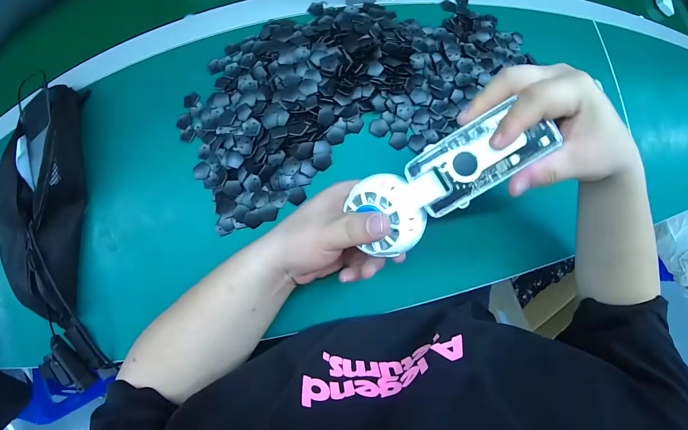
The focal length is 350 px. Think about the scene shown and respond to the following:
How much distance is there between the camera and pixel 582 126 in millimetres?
178

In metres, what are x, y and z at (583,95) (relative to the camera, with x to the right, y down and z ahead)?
(0.148, -0.079, 0.169)

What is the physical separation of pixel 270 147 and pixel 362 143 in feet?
0.310

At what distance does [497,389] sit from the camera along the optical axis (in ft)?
0.633

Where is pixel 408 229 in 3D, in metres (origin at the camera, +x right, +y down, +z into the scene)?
(0.046, 0.011, 0.246)

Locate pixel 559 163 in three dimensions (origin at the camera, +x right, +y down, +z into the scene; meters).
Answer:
(0.140, -0.036, 0.193)

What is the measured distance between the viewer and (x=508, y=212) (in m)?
0.377

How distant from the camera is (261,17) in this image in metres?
0.347

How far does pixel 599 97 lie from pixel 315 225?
224mm

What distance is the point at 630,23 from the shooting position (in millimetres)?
377

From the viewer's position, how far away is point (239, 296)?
0.280 metres

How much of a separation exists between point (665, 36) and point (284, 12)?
0.707 metres

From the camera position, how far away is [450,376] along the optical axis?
0.715 feet

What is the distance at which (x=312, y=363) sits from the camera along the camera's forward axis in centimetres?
25.5

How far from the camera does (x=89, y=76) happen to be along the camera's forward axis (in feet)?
1.095

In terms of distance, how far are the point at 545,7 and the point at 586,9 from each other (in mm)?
103
